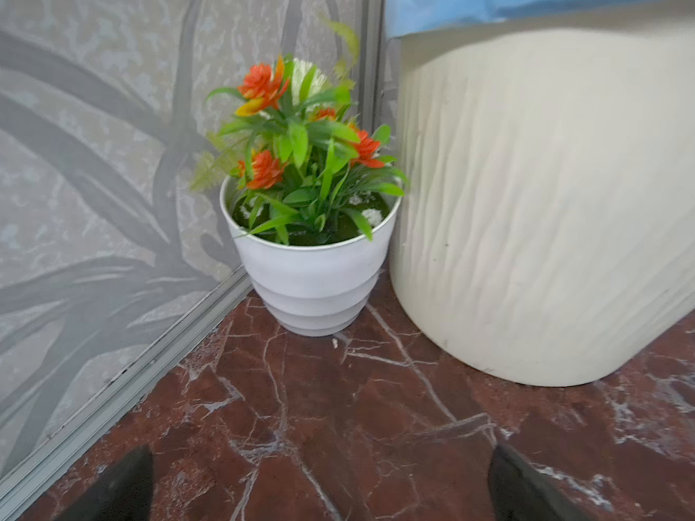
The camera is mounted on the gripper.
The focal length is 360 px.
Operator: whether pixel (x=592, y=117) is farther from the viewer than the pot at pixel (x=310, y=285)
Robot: no
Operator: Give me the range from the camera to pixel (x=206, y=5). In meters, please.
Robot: ~0.279 meters
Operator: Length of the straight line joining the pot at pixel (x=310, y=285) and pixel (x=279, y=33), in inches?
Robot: ~10.1 inches
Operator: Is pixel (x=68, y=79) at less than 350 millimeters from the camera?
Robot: yes
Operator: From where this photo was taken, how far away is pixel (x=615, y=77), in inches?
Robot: ~5.4 inches
